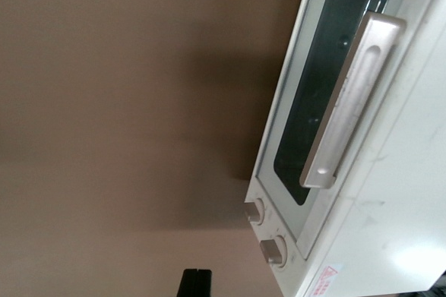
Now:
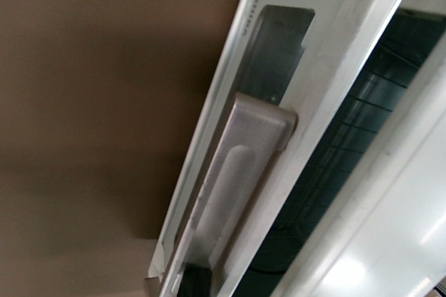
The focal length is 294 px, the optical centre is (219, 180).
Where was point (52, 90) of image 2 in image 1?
[178, 53]
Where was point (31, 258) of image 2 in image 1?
[159, 189]
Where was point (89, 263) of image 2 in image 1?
[198, 198]
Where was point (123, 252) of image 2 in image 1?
[223, 190]
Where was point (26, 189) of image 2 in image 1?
[159, 131]
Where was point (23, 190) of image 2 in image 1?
[157, 131]
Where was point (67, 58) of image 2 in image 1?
[188, 28]
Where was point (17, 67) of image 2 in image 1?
[159, 38]
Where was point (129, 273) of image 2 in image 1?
[227, 211]
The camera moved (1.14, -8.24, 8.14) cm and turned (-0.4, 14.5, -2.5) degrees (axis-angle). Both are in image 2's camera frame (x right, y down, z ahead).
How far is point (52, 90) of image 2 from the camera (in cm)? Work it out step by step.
Match in image 1: (178, 53)
Lens distortion: small
With the camera's turn undone = (178, 53) rotated by (0.4, -14.5, 2.5) degrees = (104, 38)
Shift in x = 104 - 52 = 52 px
Pixels from centre = 104 - 219 = -115 px
Depth = (focal length * move right - pixels from centre * move ahead) / shift = (294 * 1.14 - (-115) * 8.14) / 52 = (335.16 - (-936.1)) / 52 = 1271.26 / 52 = 24.4 cm
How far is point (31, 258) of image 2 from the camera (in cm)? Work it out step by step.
Match in image 1: (159, 189)
Lens distortion: small
With the camera's turn undone = (159, 189) rotated by (0.4, -14.5, 2.5) degrees = (75, 183)
Shift in y = 183 - 258 = -75 px
Pixels from centre = 183 - 180 = 3 px
Depth = (focal length * move down - pixels from centre * move ahead) / shift = (294 * (-8.24) - 3 * 8.14) / (-75) = (-2422.56 - 24.42) / (-75) = -2446.98 / (-75) = 32.6 cm
